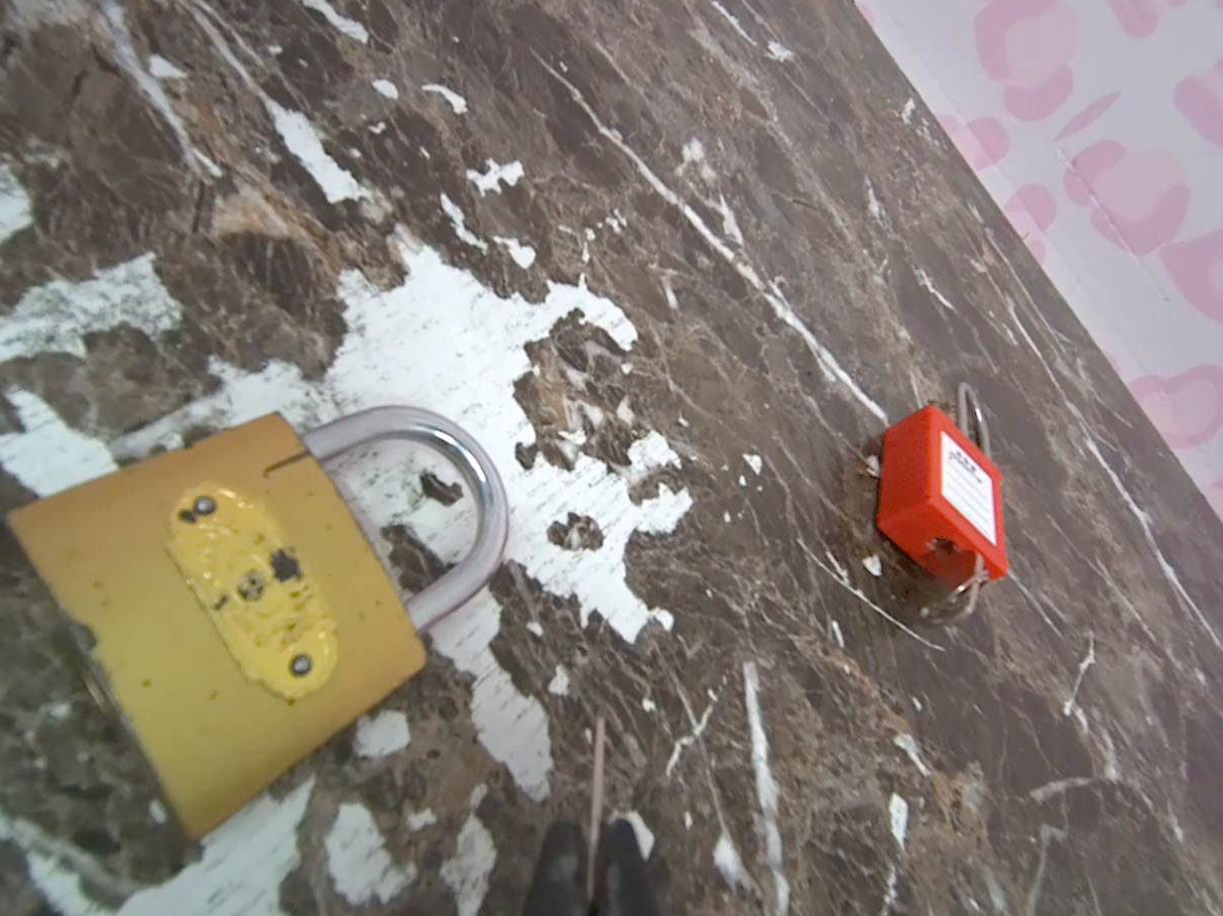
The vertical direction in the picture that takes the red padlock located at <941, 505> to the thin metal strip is down.
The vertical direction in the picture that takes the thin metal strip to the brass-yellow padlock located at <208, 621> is up.
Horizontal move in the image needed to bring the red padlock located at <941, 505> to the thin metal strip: left.
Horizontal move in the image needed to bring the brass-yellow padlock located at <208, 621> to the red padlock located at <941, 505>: right.
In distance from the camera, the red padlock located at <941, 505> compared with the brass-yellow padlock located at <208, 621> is farther.
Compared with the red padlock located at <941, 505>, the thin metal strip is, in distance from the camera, closer.
